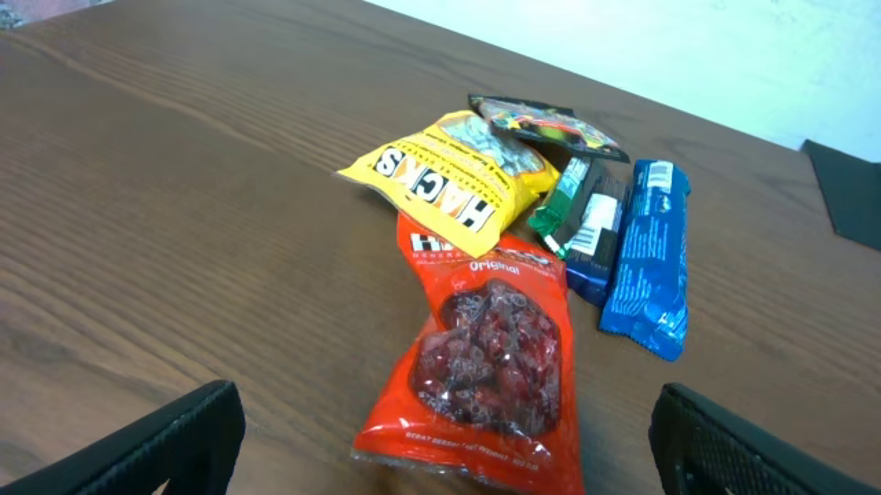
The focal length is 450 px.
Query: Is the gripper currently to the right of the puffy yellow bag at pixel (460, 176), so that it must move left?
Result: no
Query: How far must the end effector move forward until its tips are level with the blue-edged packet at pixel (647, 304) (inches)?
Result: 6.3 inches
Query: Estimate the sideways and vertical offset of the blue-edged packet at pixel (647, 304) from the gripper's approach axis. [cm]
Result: right 12.6 centimeters / down 7.9 centimeters
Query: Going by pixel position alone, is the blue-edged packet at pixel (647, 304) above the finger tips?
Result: yes
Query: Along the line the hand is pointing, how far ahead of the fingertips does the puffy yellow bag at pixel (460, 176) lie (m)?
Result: 0.208 meters
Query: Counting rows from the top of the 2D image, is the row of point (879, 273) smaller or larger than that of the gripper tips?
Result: smaller
